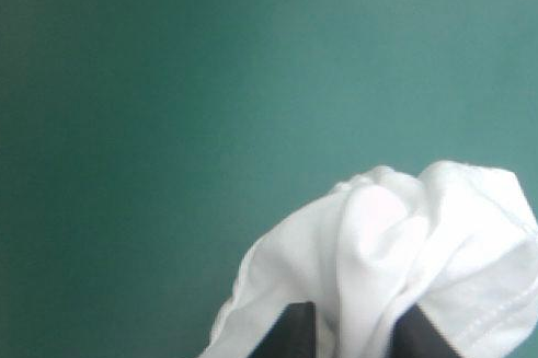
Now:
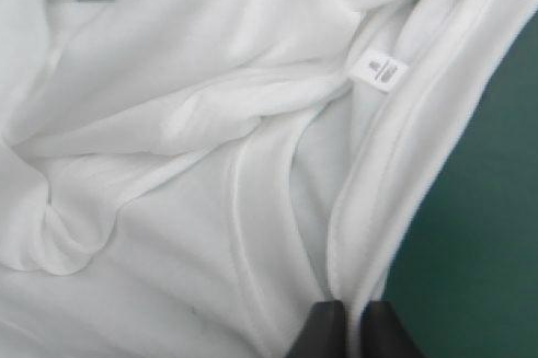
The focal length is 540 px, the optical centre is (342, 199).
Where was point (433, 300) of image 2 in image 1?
out of view
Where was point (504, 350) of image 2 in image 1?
out of view
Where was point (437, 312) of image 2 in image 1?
out of view
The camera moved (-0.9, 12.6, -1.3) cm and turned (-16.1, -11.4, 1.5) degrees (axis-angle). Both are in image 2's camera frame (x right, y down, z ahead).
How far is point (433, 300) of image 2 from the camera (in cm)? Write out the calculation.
Match in image 1: out of view, so can't triangulate
Depth ≈ 23.7 cm
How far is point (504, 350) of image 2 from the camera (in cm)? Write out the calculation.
Match in image 1: out of view, so can't triangulate
Depth ≈ 23.7 cm
